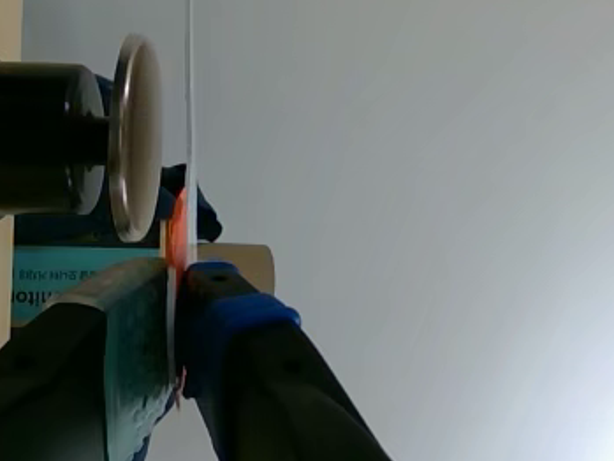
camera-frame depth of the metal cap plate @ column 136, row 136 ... 0.5 feet
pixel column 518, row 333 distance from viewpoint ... 4.4 feet
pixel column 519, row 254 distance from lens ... 4.0 feet
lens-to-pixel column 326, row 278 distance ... 4.1 feet
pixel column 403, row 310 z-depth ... 4.2 feet
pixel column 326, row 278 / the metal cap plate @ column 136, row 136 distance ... 3.6 feet
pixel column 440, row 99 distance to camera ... 3.4 feet
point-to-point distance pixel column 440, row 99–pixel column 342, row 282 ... 1.2 feet
